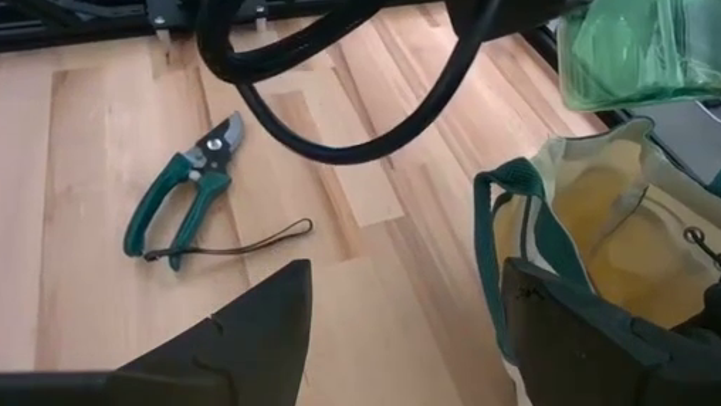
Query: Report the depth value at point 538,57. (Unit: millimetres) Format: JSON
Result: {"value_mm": 547}
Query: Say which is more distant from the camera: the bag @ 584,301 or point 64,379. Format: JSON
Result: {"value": "bag @ 584,301"}
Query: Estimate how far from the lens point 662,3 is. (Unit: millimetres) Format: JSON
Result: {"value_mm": 192}
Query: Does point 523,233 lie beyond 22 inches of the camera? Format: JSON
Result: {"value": false}
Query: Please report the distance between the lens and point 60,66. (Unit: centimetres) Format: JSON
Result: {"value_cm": 46.8}
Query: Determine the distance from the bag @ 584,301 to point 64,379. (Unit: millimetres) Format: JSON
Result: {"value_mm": 77}
